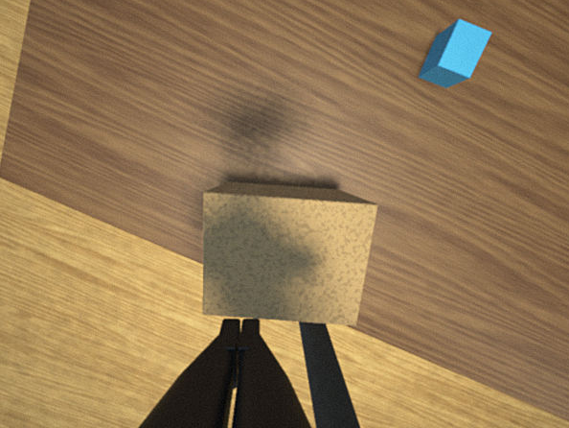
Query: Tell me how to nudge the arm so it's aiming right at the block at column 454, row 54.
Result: Approximately 0.171 meters right and 0.166 meters up.
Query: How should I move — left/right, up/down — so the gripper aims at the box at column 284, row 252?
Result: Adjust 0.025 meters right and 0.015 meters up.
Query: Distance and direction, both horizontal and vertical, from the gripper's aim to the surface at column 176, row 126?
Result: Go 0.080 meters left and 0.114 meters up.
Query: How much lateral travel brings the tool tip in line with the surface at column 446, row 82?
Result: From here, 0.181 meters right.
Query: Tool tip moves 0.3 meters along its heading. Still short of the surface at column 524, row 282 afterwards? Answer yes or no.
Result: No
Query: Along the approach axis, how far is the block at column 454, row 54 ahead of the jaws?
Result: Close to 0.131 meters.
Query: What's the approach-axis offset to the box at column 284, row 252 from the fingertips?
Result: 0.065 meters along the approach axis.
